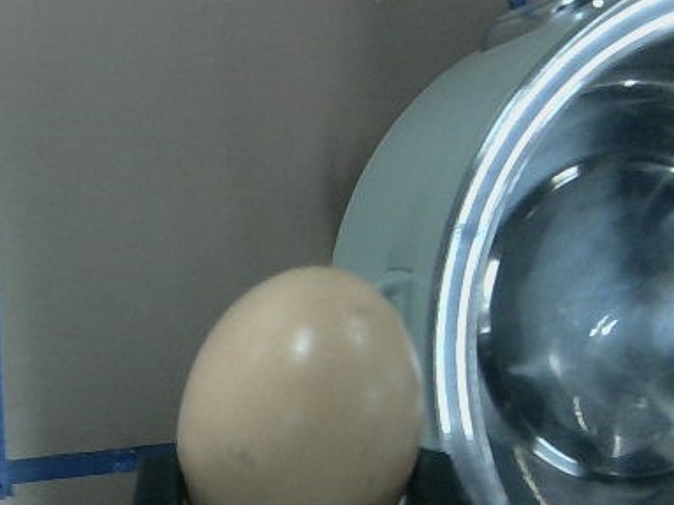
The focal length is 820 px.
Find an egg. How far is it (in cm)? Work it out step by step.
Location: (303, 389)
Edge pixels: (178, 423), (419, 423)
Size in the image = 419 - 178 = 241 px
Actual size ≈ 4.3 cm
Depth = focal length × actual size / size in the image = 820 × 4.3 / 241 = 14.6 cm
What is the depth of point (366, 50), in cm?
36.5
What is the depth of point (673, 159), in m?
0.34
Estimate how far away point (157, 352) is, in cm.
35.0
